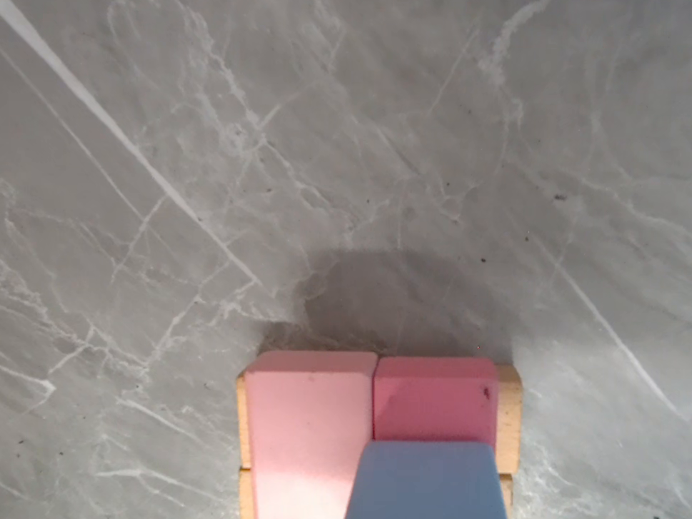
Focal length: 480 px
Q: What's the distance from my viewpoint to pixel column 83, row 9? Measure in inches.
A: Maybe 5.6 in.
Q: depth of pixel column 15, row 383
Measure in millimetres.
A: Pixel column 15, row 383 sits about 159 mm away.
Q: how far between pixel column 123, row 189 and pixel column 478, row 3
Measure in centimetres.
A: I get 10.5 cm.
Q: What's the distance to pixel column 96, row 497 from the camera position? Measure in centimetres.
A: It's about 15.9 cm away.
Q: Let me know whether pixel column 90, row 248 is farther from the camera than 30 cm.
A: no
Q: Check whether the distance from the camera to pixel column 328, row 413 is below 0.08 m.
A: no
